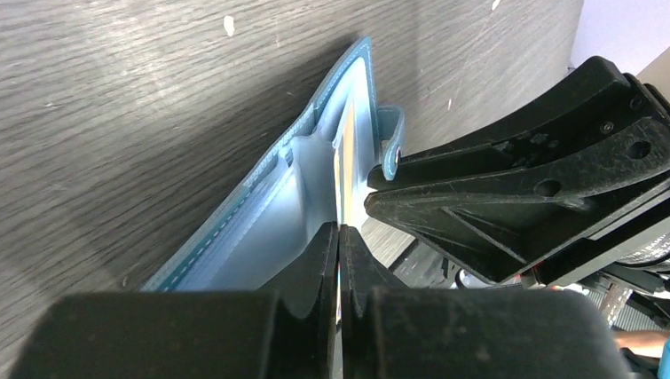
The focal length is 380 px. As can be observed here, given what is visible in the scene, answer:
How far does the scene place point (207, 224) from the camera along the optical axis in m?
0.128

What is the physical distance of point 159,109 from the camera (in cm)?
11.8

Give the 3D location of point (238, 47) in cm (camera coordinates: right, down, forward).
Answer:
(-3.3, -4.9, 13.2)

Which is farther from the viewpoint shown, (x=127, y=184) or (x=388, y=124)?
(x=388, y=124)

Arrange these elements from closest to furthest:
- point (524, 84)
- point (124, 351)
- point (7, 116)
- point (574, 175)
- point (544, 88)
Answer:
1. point (124, 351)
2. point (7, 116)
3. point (574, 175)
4. point (524, 84)
5. point (544, 88)

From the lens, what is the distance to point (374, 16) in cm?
18.0

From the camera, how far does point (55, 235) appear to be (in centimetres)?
10.8

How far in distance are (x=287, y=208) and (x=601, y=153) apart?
124mm

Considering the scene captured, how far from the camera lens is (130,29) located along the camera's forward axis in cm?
10.5

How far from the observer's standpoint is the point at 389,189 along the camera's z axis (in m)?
0.183

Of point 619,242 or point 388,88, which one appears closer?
point 619,242

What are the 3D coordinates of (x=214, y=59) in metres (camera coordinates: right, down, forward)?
(-0.040, -0.043, 0.127)

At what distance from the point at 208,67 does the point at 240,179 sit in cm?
4.4

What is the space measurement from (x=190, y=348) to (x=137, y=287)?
117 mm

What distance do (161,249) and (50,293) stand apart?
0.033m

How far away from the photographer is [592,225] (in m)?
0.155

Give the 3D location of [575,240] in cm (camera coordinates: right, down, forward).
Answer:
(10.4, 2.2, 16.3)

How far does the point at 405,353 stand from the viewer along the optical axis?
0.031 metres

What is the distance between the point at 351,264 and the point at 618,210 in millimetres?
118

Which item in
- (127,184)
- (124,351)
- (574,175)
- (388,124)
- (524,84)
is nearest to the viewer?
(124,351)

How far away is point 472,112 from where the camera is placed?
12.17 inches

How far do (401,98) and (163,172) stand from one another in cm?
14.1

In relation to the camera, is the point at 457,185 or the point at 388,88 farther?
the point at 388,88
